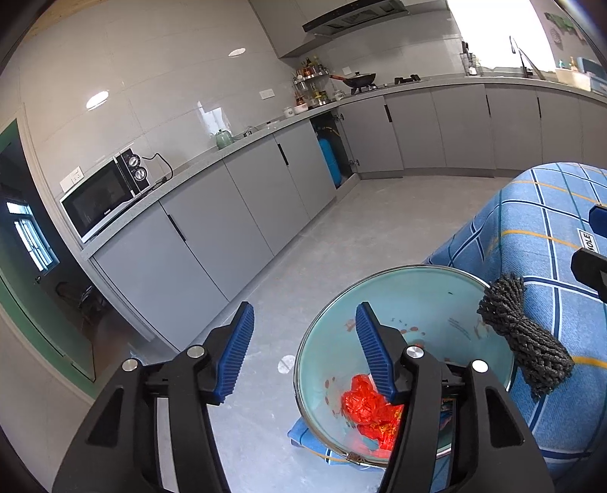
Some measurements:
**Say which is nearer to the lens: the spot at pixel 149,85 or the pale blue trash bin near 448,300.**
The pale blue trash bin near 448,300

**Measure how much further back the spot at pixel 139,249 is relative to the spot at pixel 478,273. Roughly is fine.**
55 centimetres

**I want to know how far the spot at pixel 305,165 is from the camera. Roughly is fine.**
155 centimetres

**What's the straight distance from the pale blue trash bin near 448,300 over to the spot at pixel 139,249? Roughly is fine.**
106 centimetres

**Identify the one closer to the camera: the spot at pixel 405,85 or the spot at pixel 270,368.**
The spot at pixel 270,368

